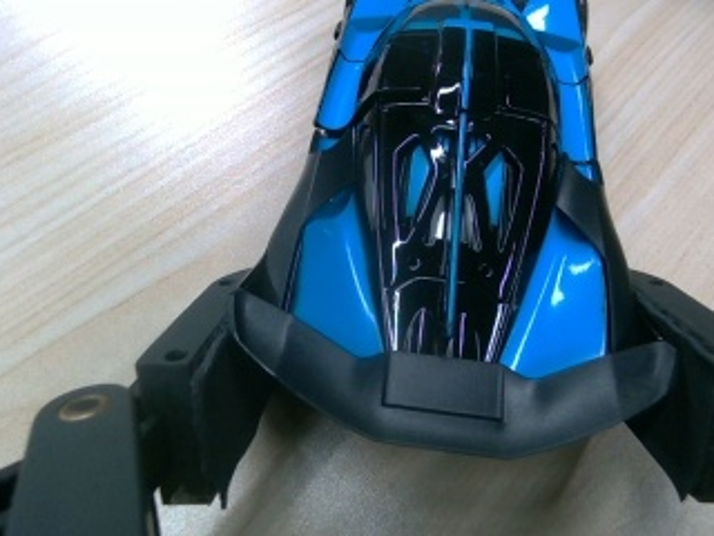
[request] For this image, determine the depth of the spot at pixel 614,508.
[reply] 0.090 metres
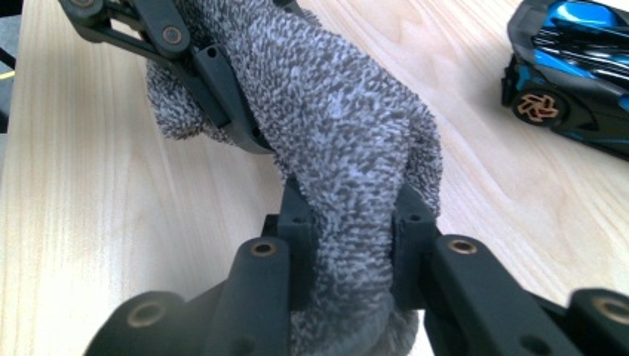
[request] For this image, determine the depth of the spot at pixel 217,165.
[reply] 0.167 metres
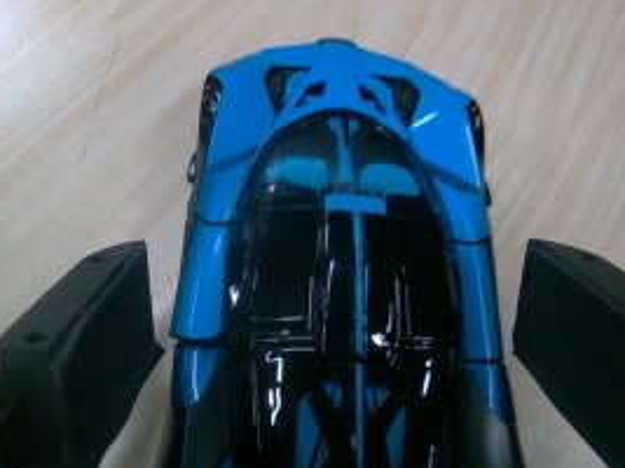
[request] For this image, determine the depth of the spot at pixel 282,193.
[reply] 0.085 metres
